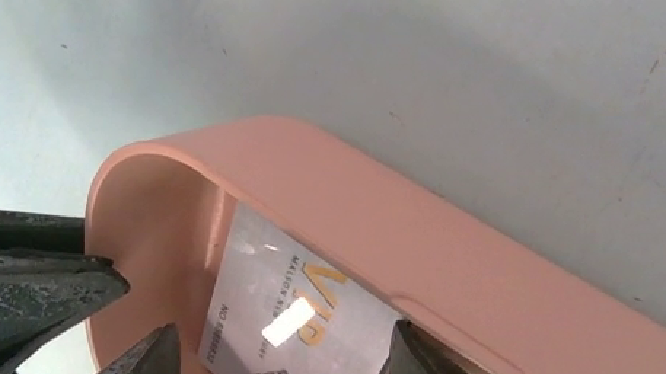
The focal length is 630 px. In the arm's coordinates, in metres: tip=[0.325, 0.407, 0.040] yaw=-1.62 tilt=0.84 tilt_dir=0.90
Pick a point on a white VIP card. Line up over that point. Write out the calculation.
White VIP card: pixel (295, 344)
Where the gripper would land: (321, 316)
Error right in the picture: about -0.008 m
Error up in the picture: about -0.011 m
Picture right, in the arm's axes = (cos(yaw), sin(yaw)) = (cos(-1.62), sin(-1.62)) = (-0.049, -0.999)
Picture up, in the arm's axes = (-sin(yaw), cos(yaw)) = (0.999, -0.049)
Move = error right * picture right + error up * picture up = -0.008 * (-0.049, -0.999) + (-0.011) * (0.999, -0.049) = (-0.011, 0.009) m
New position = tip + move = (0.325, 0.407) + (-0.011, 0.009) = (0.314, 0.416) m
Length of the move = sqrt((-0.011)^2 + 0.009^2) = 0.014 m
Lined up to begin with (within 0.02 m)? 0.014 < 0.02, so yes
